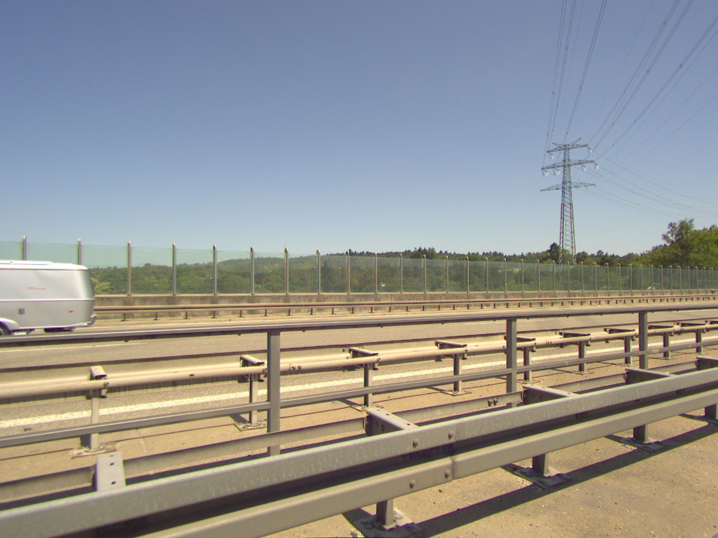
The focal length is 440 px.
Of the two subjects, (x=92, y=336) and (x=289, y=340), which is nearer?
(x=289, y=340)

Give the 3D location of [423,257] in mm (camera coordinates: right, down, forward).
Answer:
(4453, -784, 30576)

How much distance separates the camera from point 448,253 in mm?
31323

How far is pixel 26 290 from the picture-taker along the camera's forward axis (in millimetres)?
11939

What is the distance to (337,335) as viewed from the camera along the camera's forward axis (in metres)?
13.2

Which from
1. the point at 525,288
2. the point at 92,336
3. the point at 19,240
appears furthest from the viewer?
the point at 525,288

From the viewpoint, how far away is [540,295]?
3470 cm

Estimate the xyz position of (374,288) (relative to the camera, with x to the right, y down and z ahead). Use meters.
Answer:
(0.95, 1.20, 28.00)

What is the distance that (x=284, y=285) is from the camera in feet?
83.0

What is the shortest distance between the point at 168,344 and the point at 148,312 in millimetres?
2959

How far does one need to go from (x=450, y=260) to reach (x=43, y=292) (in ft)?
80.8

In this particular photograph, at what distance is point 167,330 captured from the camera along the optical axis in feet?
48.9

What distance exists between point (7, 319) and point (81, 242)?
9.10 m

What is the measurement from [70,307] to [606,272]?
43084 millimetres

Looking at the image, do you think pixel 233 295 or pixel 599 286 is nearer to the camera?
pixel 233 295

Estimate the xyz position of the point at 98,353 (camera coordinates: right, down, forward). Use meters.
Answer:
(-5.77, 1.79, 9.71)

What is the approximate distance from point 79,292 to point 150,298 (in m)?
1.86

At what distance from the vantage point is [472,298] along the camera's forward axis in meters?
30.8

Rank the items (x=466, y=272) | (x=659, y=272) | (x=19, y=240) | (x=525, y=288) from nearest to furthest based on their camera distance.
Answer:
(x=19, y=240), (x=466, y=272), (x=525, y=288), (x=659, y=272)

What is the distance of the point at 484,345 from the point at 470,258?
91.2 feet

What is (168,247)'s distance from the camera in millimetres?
21894

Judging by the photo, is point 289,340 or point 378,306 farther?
point 378,306

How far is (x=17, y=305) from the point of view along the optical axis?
11822mm
